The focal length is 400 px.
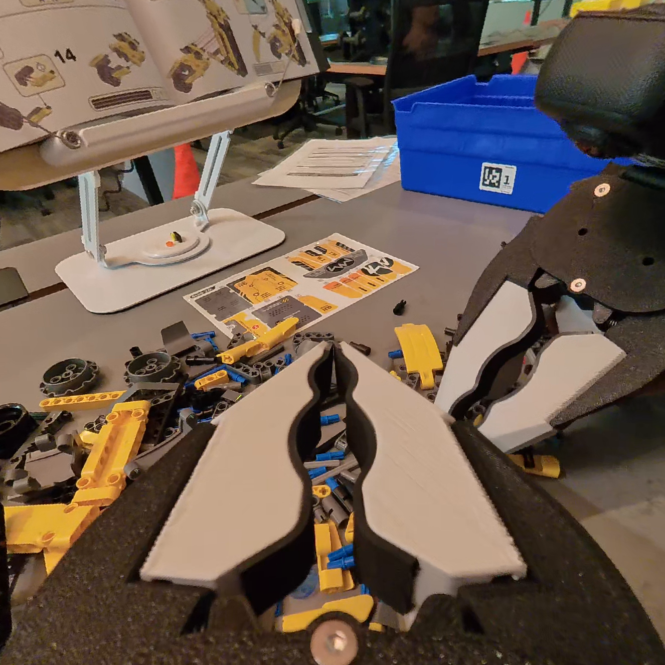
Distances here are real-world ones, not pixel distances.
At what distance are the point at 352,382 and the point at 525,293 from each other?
123mm

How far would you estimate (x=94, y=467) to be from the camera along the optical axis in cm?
21.8

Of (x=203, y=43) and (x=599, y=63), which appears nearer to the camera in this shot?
(x=599, y=63)

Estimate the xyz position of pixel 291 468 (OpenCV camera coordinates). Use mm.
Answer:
(-8, 29, 80)

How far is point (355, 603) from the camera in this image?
0.507 feet

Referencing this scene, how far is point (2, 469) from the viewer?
0.236 metres

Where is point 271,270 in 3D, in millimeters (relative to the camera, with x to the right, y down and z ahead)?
(-62, -57, 429)

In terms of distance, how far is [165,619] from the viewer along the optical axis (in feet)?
0.174

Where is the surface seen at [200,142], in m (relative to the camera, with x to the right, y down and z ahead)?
(-1.317, -1.833, 4.393)

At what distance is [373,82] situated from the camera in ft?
7.181

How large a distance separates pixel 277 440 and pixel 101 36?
352 millimetres

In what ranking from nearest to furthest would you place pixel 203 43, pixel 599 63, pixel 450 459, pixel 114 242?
pixel 450 459 → pixel 599 63 → pixel 203 43 → pixel 114 242

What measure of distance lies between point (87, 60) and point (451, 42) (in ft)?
6.949

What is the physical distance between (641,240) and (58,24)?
36.7cm

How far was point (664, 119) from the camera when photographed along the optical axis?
4.46 inches

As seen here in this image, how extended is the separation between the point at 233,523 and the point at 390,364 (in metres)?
0.222

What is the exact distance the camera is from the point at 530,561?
0.061m

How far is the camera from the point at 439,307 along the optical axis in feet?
1.142

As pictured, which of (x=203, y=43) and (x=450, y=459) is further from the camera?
(x=203, y=43)

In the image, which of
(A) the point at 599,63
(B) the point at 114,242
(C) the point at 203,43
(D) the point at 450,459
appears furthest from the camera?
(B) the point at 114,242

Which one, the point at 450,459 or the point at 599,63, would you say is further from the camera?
the point at 599,63

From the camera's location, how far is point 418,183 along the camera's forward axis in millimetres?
572

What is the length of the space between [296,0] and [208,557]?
1.757 feet
